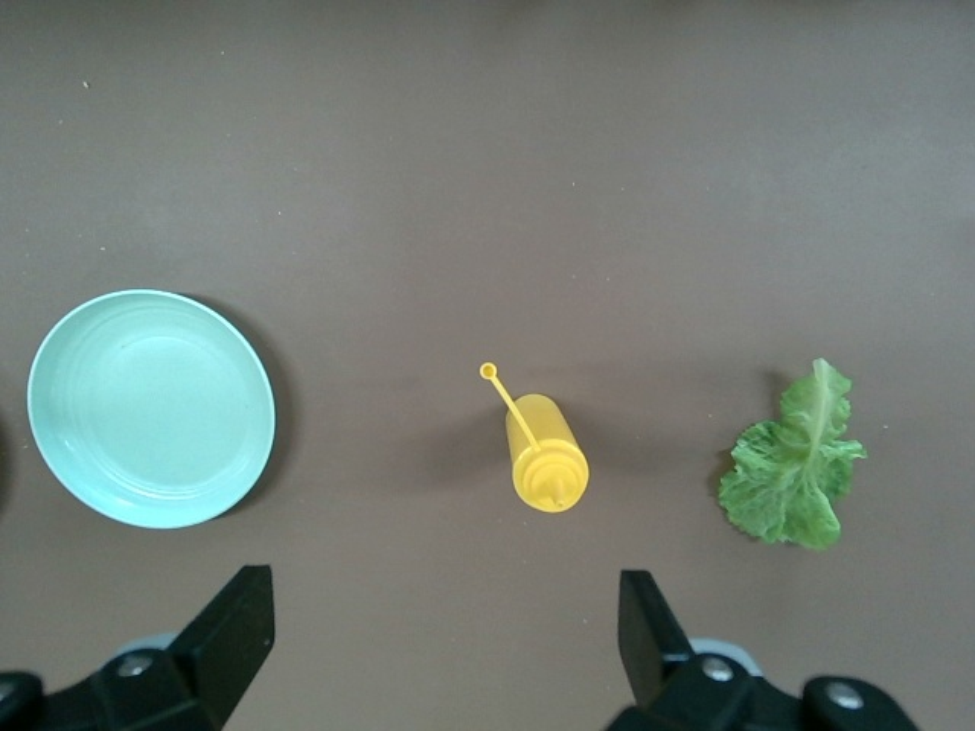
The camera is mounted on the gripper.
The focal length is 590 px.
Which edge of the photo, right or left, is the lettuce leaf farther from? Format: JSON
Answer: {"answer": "left"}
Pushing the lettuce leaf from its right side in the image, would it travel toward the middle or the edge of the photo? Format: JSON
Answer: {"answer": "the middle"}
